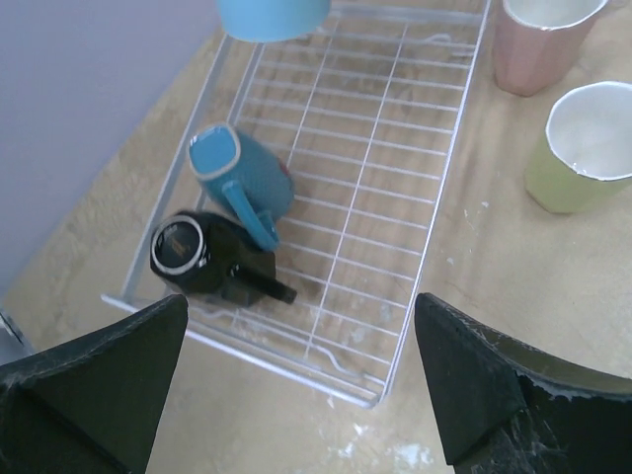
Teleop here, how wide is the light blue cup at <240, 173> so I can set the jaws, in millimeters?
67 millimeters.

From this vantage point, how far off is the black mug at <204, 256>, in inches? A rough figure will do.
12 inches.

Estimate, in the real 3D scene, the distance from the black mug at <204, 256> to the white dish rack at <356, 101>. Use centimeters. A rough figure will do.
29 centimeters.

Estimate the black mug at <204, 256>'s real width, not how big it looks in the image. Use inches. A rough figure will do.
3 inches.

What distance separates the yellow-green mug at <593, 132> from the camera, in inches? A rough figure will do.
13 inches.

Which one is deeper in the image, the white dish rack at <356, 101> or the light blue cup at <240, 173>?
The white dish rack.

